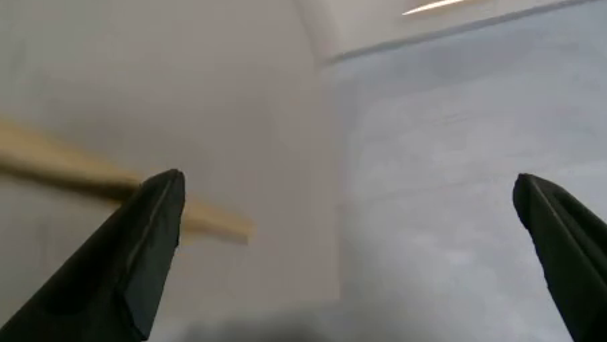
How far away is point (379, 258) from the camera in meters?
0.722

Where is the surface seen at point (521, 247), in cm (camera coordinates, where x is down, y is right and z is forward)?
(12.2, 34.7, 67.5)

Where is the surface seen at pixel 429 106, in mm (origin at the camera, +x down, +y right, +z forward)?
(-111, 219, 762)

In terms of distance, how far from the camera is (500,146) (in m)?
0.723

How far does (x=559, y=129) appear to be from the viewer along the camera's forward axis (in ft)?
2.327

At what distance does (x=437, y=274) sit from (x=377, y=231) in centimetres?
12.0

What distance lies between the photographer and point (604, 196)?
0.670 metres

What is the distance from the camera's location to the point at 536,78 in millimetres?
735

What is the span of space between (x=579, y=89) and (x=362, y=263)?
465mm

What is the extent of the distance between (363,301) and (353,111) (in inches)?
13.04

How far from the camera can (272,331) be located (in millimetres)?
735

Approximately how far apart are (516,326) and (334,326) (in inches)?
11.29

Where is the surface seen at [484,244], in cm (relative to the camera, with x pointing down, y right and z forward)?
(12.0, 29.2, 69.0)

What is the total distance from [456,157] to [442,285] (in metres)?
0.214

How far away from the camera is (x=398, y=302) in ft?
2.295

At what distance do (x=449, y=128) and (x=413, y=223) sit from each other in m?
0.176

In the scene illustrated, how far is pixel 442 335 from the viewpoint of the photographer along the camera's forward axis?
671 mm

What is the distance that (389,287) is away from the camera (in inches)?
27.89
